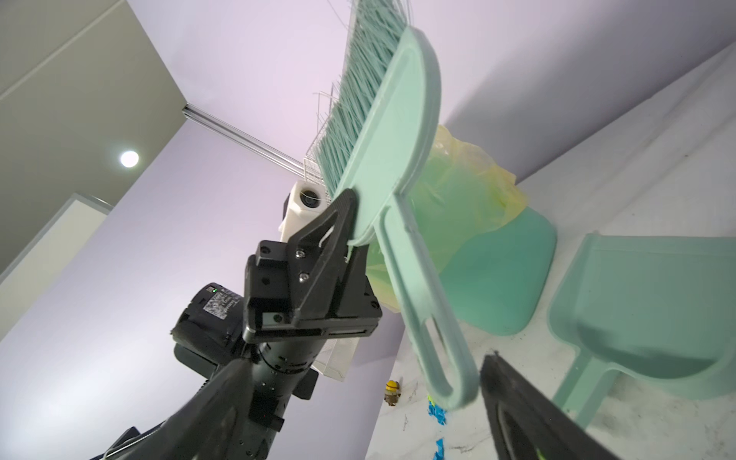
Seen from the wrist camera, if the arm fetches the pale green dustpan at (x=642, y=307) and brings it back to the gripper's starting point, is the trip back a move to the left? yes
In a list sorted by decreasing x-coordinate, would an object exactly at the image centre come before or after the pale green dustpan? after
